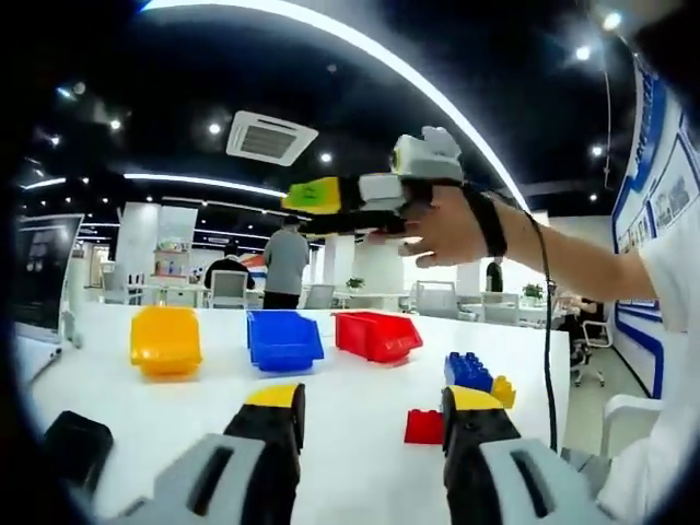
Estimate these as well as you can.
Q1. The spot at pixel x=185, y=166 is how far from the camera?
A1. Around 2.48 m

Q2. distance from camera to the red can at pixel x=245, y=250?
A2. There isn't a red can in this view.

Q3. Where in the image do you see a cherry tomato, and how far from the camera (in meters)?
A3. I don't see a cherry tomato.

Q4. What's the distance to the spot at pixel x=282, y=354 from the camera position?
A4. Around 0.32 m

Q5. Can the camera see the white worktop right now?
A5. Yes

